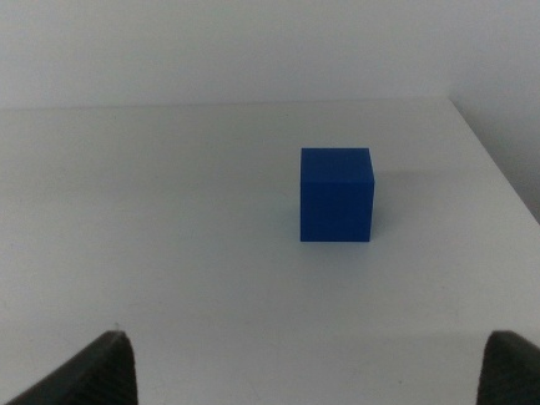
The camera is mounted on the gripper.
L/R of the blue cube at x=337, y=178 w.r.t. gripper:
Right
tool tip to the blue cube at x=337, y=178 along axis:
25.6 centimeters
